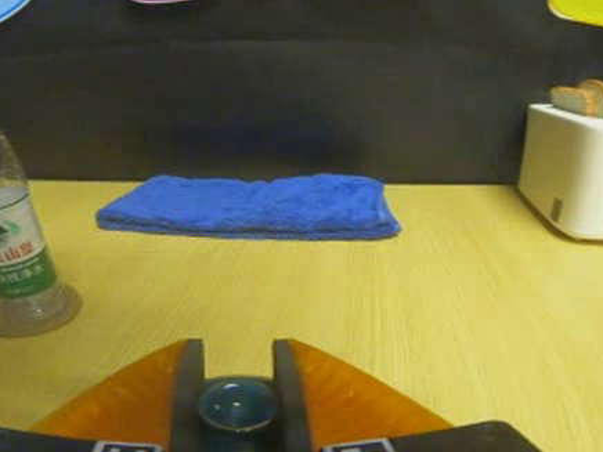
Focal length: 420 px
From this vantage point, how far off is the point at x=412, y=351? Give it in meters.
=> 0.266 meters.
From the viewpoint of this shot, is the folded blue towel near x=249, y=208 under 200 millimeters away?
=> No.
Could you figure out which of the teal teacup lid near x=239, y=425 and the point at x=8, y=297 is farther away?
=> The point at x=8, y=297.
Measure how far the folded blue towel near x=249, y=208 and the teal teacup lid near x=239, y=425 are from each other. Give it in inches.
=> 15.2 inches.
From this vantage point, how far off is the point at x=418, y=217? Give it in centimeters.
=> 47.9 centimeters.
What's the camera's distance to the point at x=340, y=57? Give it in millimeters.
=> 465 millimeters.
